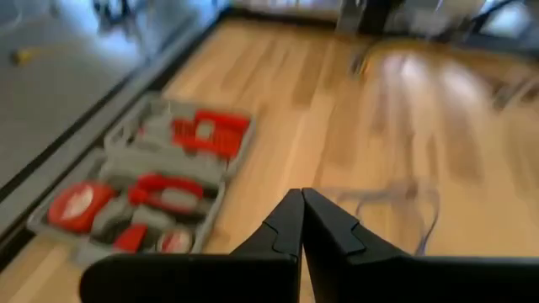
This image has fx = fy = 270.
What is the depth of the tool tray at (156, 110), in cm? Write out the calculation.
Physical size ≈ 20.7 cm
Opposite edges: (122, 120), (247, 147)
Apparent size = sqrt((247 - 122)^2 + (147 - 120)^2) = 128 px
Distance from the camera = focal length * physical size / apparent size = 270 * 20.7 / 128 = 43.7 cm
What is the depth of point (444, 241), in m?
0.325
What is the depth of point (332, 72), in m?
0.550
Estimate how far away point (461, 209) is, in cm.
35.2
